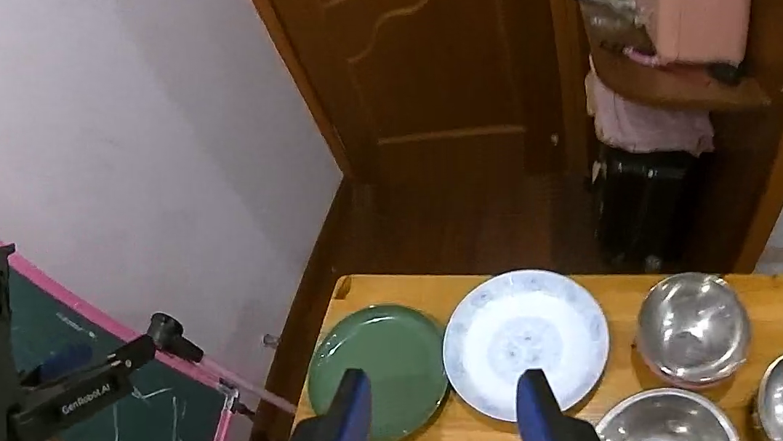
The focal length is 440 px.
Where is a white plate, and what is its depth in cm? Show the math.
Pixel: (523, 320)
Opposite edges: (443, 362), (606, 325)
Size in pixels = √((606 − 443)² + (362 − 325)²) = 167 px
True size ≈ 17.8 cm
Depth = focal length × true size ÷ size in pixels = 440 × 17.8 ÷ 167 = 46.9 cm
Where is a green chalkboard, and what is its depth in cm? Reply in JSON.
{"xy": [160, 431], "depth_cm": 56.0}
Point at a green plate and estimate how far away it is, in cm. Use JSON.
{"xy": [395, 343], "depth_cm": 51.4}
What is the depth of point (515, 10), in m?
1.067
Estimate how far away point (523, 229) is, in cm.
142.3
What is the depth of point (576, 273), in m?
1.279
